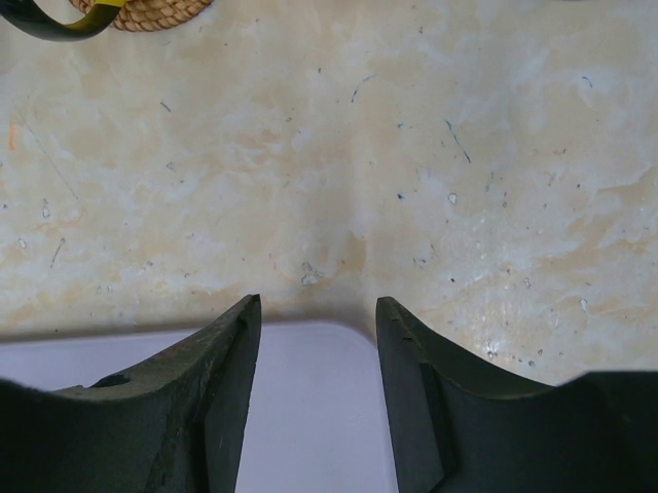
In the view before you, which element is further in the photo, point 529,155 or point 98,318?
point 98,318

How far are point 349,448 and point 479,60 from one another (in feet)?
0.692

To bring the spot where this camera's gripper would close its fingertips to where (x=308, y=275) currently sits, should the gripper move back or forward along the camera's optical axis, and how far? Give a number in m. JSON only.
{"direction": "forward", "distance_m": 0.064}

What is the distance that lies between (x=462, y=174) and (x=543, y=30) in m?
0.077

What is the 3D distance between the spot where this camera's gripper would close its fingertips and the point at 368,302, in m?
0.067

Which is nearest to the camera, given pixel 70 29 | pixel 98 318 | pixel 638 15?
pixel 70 29

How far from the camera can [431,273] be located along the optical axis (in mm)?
206

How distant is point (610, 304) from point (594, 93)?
103 mm

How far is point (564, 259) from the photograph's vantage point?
0.199 meters

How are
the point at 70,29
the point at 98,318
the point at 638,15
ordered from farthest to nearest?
1. the point at 98,318
2. the point at 638,15
3. the point at 70,29

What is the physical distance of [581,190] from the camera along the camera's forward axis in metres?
0.195

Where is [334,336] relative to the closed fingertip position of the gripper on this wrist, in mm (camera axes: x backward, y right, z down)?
(-64, 7, 26)

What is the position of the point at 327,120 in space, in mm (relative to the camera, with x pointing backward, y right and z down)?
(-204, -1, -66)

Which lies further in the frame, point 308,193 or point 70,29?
point 308,193

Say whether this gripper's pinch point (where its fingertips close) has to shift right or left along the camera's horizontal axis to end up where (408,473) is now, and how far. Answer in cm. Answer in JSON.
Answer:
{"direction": "right", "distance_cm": 2.3}

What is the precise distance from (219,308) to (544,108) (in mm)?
194

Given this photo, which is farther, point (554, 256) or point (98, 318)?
point (98, 318)

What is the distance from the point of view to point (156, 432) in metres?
0.055

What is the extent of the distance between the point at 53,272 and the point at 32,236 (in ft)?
0.078

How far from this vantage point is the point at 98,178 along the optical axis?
220mm

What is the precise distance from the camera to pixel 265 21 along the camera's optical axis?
20.3 centimetres

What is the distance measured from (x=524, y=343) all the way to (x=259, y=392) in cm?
14.2

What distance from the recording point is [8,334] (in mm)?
234

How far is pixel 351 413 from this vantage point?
21.6cm

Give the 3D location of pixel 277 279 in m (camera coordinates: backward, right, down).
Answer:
(-0.215, -0.028, 0.016)

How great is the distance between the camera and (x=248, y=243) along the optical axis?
0.215 metres

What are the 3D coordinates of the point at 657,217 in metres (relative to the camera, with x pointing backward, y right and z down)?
(-0.193, 0.159, -0.016)
